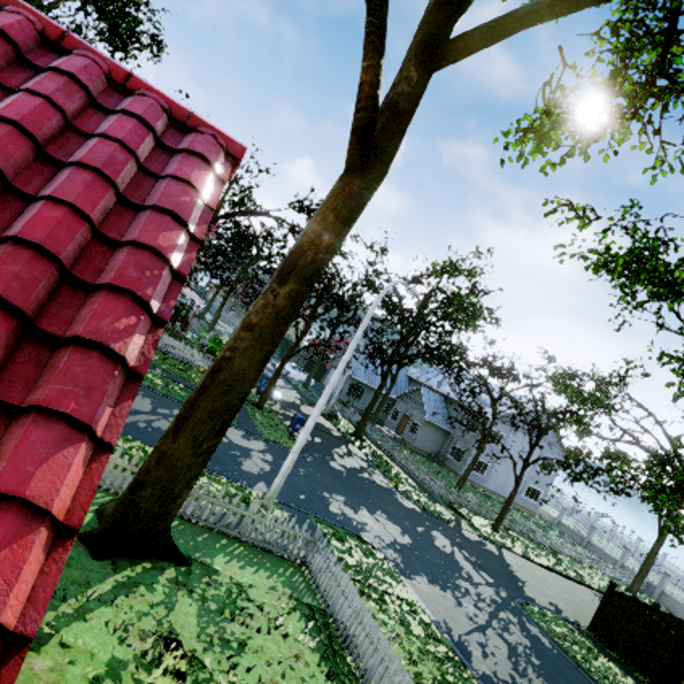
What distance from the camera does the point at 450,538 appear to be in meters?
26.7

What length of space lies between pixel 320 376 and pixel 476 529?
33417 millimetres

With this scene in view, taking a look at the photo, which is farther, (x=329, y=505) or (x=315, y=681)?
(x=329, y=505)

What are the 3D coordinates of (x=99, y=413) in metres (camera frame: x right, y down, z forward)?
(-1.21, 0.35, 2.49)

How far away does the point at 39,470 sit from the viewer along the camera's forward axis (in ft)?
7.14

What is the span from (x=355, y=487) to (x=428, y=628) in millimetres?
10801

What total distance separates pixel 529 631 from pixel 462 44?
1930 cm

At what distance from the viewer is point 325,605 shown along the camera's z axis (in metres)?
12.6

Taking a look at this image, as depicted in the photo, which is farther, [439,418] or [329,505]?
[439,418]

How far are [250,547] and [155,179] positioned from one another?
11663mm

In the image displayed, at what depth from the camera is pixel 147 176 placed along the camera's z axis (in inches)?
145

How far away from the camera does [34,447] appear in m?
2.22

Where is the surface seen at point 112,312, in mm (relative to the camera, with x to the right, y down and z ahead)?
(-1303, -175, 2795)

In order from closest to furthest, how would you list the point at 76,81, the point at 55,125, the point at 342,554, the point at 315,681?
the point at 55,125 < the point at 76,81 < the point at 315,681 < the point at 342,554

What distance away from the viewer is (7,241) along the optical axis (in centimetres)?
266

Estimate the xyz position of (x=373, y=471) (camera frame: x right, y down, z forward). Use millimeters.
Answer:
(1707, 7645, 31942)

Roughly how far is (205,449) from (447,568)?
582 inches

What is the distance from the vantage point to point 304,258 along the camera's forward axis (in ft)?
34.6

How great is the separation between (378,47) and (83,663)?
38.3ft

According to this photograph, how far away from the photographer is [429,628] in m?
15.1

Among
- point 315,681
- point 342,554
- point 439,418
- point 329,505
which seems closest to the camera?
point 315,681

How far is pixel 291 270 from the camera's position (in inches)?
416

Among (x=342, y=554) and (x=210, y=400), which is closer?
(x=210, y=400)
